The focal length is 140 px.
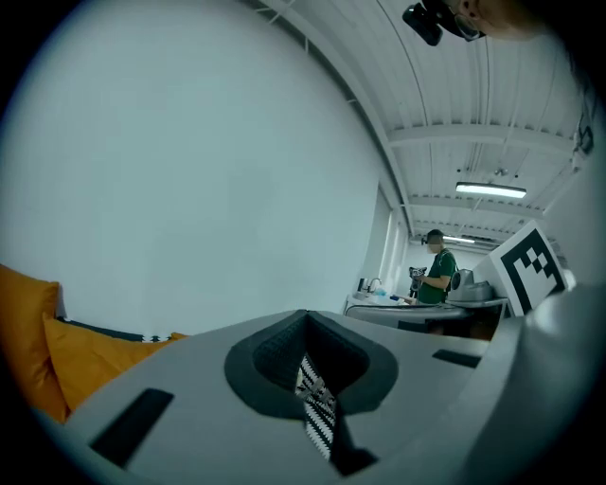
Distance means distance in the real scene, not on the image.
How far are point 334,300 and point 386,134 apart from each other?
2044 millimetres

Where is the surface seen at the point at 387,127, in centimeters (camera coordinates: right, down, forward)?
(101.3, -139.8, 132.7)

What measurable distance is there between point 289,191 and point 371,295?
1620mm

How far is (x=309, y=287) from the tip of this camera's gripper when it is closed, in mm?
914

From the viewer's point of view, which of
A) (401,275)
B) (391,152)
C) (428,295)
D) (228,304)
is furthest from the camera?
(401,275)

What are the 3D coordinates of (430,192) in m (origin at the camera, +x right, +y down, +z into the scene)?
(2.533, -0.988, 2.261)

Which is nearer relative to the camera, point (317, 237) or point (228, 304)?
point (228, 304)

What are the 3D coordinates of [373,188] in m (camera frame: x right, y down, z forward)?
(0.841, -0.657, 1.596)

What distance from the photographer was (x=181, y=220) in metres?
0.433

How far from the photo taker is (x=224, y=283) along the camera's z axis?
57.5 centimetres

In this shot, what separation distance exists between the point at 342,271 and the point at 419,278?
922 mm

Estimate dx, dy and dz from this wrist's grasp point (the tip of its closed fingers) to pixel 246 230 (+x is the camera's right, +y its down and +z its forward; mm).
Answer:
(-273, -104, 517)

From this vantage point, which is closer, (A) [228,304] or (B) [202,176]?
(B) [202,176]

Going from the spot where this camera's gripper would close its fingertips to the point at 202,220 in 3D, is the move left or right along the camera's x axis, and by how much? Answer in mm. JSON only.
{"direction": "left", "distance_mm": 409}

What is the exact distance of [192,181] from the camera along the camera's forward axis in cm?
44.2

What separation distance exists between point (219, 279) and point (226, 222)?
0.826 feet

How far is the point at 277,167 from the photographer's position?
0.695 m

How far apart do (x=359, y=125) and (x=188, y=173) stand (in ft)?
5.433

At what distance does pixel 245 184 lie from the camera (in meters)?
0.595

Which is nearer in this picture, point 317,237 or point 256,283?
point 256,283

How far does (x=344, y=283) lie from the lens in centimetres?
134.7

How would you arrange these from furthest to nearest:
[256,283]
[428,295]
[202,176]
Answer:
[428,295]
[256,283]
[202,176]

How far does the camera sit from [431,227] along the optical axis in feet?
11.430

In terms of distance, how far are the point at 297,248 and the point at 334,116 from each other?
3.713 ft

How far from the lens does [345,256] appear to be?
1278 millimetres

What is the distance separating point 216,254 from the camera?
541mm

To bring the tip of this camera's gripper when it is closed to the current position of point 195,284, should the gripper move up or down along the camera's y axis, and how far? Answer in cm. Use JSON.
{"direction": "down", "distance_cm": 12.1}
